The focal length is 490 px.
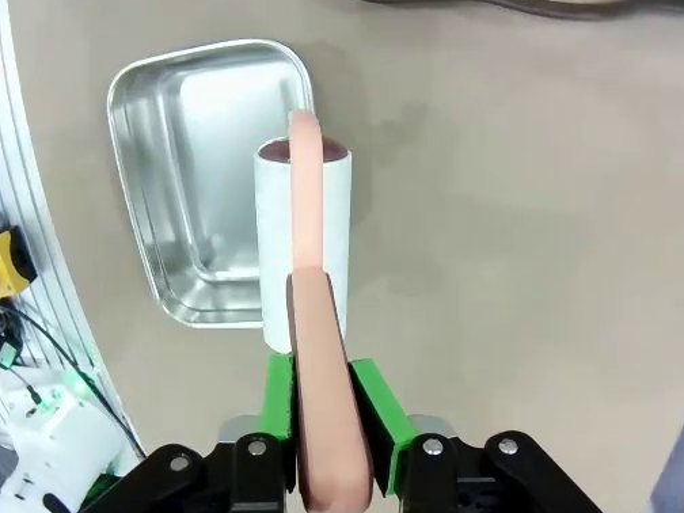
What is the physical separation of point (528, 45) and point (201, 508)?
30.7cm

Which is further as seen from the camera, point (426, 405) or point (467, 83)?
point (426, 405)

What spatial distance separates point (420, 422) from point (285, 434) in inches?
1.39

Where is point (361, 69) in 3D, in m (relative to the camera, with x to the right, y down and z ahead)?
(0.013, -0.120, 0.300)

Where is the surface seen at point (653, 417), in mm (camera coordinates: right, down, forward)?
(317, 162, 411)

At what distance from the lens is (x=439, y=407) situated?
41.9 centimetres

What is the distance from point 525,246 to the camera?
344mm

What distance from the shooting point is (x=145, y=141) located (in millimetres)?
311

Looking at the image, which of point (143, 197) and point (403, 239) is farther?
point (403, 239)

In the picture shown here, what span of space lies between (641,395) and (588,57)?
1.038ft

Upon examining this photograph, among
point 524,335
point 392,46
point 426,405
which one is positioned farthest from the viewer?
point 426,405

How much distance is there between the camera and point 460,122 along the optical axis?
0.310 metres

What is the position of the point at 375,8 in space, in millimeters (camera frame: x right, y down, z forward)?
(21, -155, 282)

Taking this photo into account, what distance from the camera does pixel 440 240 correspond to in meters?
0.349

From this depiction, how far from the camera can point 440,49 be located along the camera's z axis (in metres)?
0.289

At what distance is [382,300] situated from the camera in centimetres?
37.5

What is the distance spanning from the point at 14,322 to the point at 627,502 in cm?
86.0

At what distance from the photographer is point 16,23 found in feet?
0.972

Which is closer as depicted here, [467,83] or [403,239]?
[467,83]

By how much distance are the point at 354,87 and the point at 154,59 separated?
128 mm

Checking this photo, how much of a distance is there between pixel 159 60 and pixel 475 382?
0.345 m

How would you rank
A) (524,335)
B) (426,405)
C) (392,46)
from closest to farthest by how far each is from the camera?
(392,46)
(524,335)
(426,405)

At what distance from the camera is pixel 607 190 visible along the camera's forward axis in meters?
0.318
